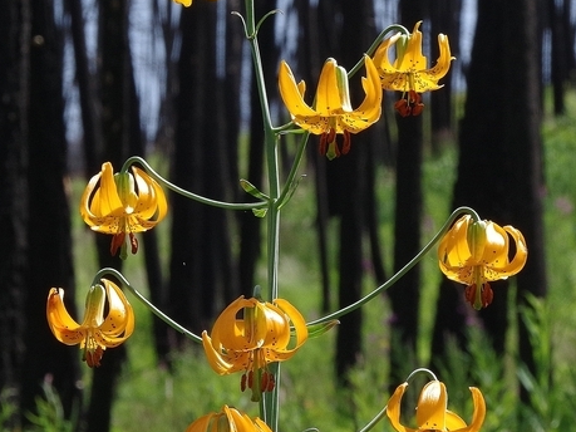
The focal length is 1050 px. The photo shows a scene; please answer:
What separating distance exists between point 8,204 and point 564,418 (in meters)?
3.67

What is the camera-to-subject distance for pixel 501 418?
3835 millimetres

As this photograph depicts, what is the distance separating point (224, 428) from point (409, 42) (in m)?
0.64

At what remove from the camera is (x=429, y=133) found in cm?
2921

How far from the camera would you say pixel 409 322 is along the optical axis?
797 centimetres

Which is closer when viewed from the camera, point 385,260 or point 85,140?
point 85,140

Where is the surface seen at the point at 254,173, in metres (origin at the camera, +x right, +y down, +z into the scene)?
(-0.44, -0.55, 14.02)

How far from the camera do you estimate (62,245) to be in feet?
24.6

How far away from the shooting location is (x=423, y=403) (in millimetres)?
1451

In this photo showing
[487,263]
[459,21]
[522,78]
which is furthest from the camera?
[459,21]

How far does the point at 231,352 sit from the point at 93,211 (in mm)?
330

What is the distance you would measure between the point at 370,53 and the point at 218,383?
19.4 feet

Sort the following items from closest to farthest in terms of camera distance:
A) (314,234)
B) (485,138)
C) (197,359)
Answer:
(485,138), (197,359), (314,234)

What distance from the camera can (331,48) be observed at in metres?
17.0

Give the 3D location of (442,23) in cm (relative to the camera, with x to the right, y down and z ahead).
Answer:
(366, -456, 2480)

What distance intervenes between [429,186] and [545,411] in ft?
58.9

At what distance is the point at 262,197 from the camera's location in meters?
1.55

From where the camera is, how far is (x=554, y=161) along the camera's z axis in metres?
20.7

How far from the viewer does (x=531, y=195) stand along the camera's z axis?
5.78m

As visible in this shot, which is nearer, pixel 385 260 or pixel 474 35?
pixel 474 35

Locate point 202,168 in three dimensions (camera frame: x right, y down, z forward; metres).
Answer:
(-1.20, -0.66, 15.12)

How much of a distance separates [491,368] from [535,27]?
263 centimetres
